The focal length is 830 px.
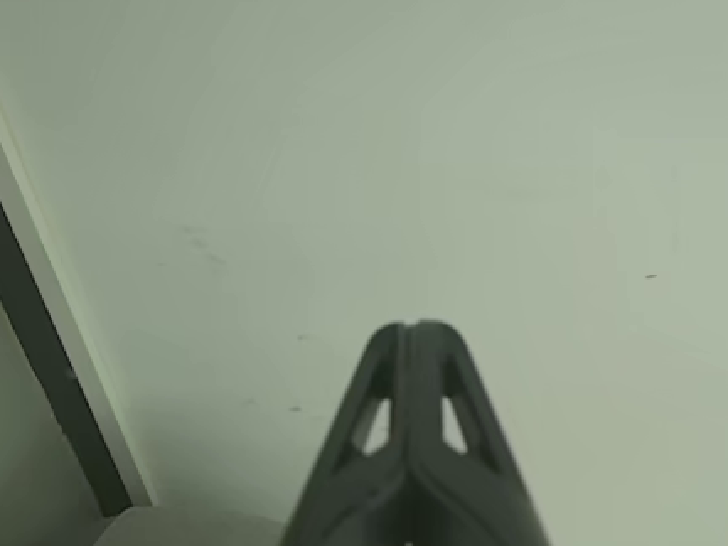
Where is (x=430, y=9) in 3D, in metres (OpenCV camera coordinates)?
(0.049, -0.187, 0.592)

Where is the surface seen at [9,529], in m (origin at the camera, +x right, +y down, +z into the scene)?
(-0.323, 0.236, 0.749)

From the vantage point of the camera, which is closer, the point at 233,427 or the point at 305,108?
the point at 305,108

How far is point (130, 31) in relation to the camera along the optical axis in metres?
0.613

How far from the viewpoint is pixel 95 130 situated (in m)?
0.654

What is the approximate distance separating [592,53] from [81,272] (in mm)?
454

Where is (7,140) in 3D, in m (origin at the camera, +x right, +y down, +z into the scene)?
(-0.278, -0.103, 0.661)

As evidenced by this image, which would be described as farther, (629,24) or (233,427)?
(233,427)

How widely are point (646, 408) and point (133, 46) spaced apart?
1.620 feet

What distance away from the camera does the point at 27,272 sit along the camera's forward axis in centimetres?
72.6

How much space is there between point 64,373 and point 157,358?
0.316 feet

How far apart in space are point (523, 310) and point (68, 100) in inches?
15.62

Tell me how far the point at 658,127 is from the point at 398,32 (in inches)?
7.80

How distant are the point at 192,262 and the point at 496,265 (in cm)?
25.7

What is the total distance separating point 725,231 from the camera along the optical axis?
0.594 m

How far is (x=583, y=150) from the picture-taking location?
610 millimetres

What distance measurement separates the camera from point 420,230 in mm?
678

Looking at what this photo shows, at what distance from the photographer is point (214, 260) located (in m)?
0.705

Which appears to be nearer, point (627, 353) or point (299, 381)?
point (627, 353)

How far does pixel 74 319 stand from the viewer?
74.6 centimetres

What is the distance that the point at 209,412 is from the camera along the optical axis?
792 millimetres
